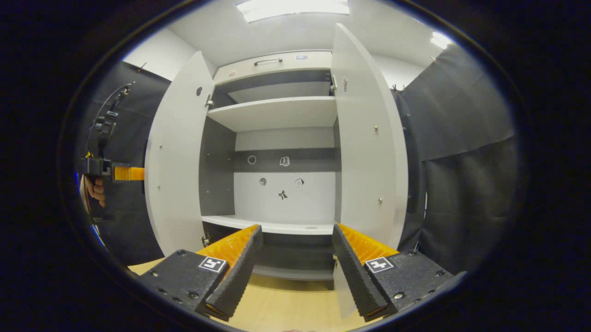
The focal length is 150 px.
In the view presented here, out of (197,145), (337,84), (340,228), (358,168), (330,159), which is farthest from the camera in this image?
(330,159)

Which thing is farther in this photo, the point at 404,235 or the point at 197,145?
the point at 404,235

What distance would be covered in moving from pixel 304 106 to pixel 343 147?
21.3cm

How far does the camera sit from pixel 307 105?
0.428m

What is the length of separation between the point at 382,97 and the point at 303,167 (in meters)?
0.538

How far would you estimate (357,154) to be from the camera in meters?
0.236

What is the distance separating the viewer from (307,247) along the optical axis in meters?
0.538

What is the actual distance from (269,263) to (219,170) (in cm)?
47.5

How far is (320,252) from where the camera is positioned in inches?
20.18

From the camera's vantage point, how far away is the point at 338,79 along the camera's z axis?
309mm

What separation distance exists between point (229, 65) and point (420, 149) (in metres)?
1.212

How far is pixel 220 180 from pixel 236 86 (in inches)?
17.68

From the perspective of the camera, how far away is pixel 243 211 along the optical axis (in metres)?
0.675

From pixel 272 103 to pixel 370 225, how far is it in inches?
17.27

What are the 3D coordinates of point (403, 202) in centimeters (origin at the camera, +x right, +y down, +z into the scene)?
(10.0, 3.4, 10.8)

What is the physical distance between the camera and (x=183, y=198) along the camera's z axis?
35.2 cm

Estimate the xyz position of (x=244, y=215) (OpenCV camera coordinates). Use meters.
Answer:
(-0.261, 0.260, 0.673)

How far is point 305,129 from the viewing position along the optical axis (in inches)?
25.36

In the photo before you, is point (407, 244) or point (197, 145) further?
point (407, 244)

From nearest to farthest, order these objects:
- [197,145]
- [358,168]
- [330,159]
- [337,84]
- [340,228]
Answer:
[340,228], [358,168], [337,84], [197,145], [330,159]

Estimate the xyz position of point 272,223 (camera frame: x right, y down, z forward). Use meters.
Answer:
(-0.089, 0.231, 0.517)

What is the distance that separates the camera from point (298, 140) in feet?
2.135
